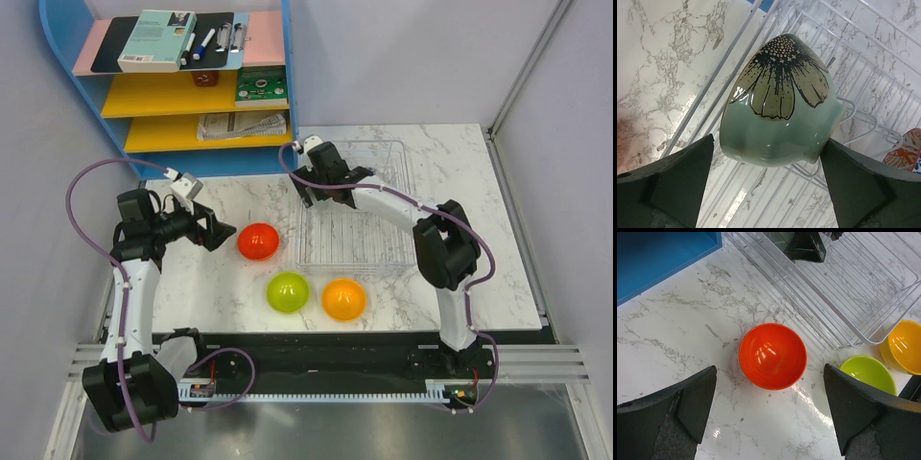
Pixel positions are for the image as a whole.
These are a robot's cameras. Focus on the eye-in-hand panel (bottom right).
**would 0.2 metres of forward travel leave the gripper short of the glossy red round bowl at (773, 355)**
No.

